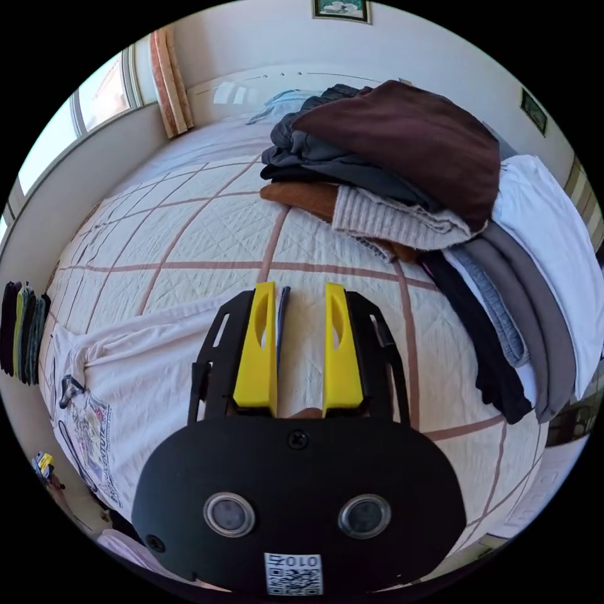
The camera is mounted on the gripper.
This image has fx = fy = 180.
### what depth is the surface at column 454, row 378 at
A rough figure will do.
0.17 m.

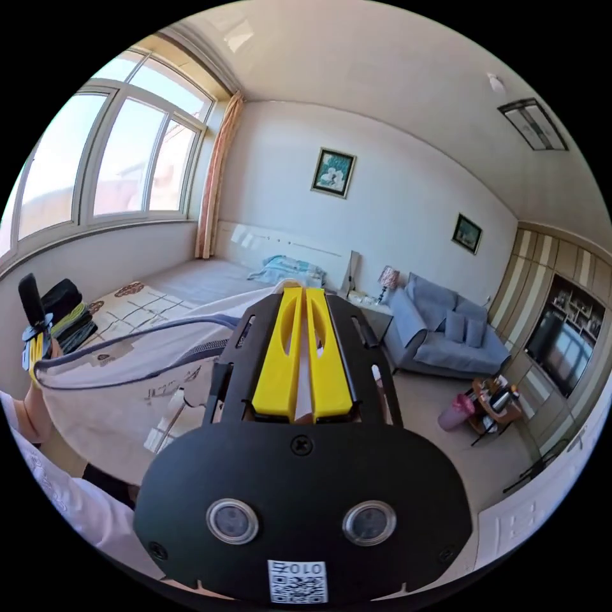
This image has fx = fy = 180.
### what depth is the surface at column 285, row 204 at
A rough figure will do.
2.12 m.

